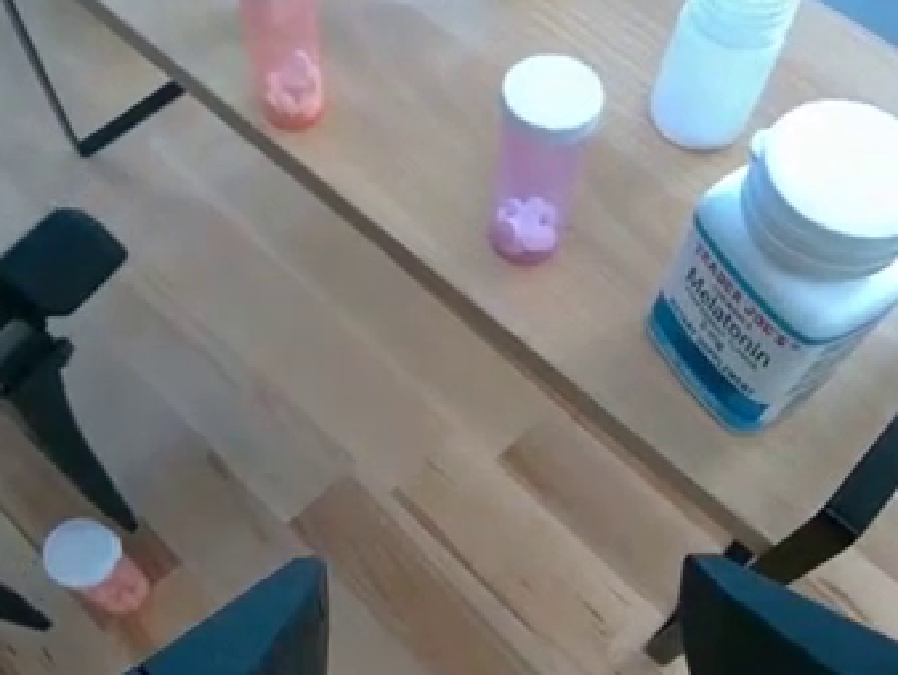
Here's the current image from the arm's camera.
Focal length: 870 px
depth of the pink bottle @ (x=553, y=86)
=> I'd estimate 8.8 in.
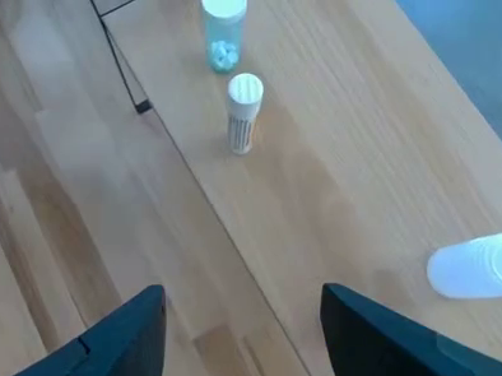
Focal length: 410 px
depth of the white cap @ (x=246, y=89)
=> I'd estimate 8.4 in.
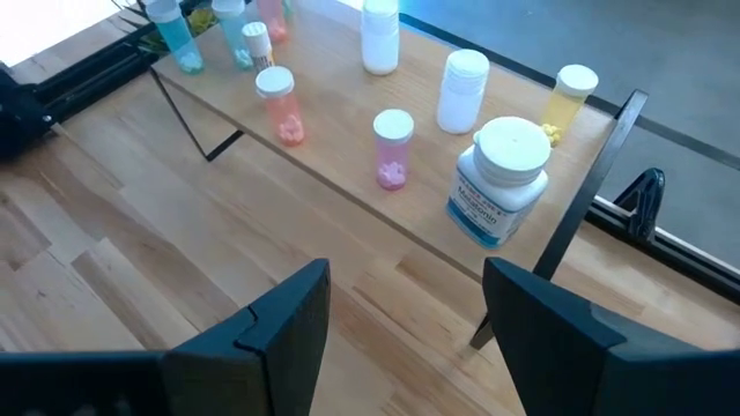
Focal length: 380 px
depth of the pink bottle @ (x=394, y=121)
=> I'd estimate 9.5 in.
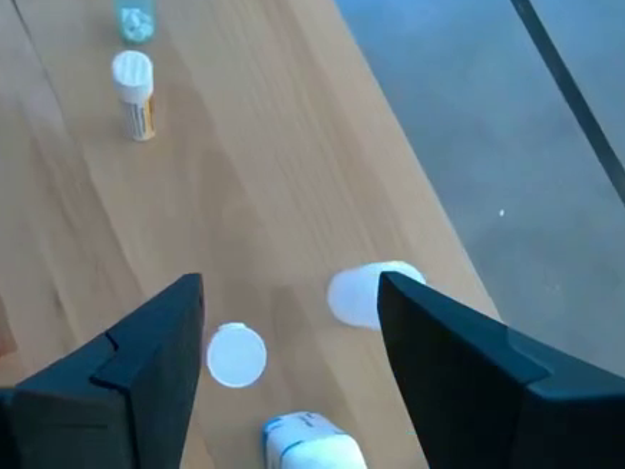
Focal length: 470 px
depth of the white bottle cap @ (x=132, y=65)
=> I'd estimate 8.3 in.
